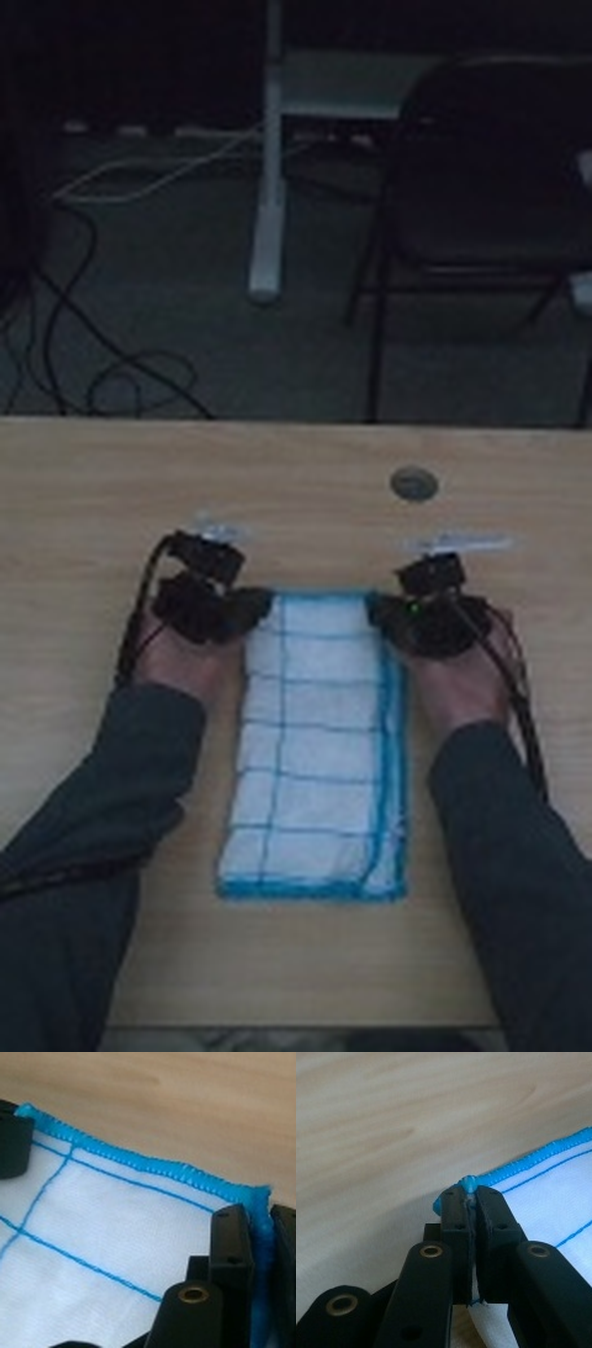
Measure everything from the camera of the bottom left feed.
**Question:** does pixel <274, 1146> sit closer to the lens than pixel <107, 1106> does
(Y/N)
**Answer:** Y

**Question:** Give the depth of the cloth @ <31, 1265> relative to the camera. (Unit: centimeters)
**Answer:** 14.2 cm

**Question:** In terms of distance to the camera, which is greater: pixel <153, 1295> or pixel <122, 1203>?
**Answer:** pixel <122, 1203>

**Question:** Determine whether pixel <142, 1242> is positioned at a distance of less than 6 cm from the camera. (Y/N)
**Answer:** N

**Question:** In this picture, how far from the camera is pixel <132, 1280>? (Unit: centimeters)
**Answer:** 11.8 cm

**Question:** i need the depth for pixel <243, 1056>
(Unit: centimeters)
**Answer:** 17.7 cm

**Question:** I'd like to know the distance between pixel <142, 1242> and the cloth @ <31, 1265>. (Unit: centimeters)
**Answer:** 4.3 cm

